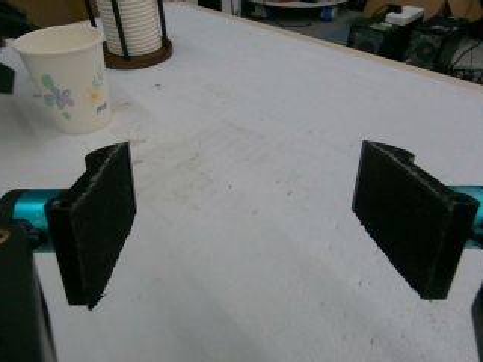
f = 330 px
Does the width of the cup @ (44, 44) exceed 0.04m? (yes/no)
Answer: Yes
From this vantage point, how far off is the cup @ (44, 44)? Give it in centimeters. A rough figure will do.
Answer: 30
